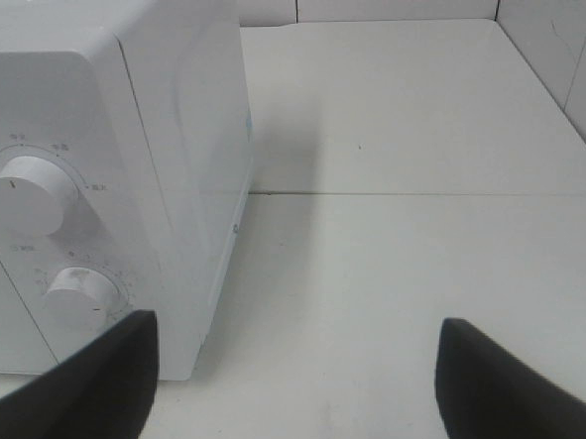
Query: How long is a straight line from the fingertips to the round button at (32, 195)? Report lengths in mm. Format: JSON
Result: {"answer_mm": 182}
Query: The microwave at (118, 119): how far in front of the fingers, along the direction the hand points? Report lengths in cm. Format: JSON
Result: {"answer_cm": 14.7}
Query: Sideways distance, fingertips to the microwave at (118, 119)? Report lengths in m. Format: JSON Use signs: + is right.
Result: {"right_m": -0.089}
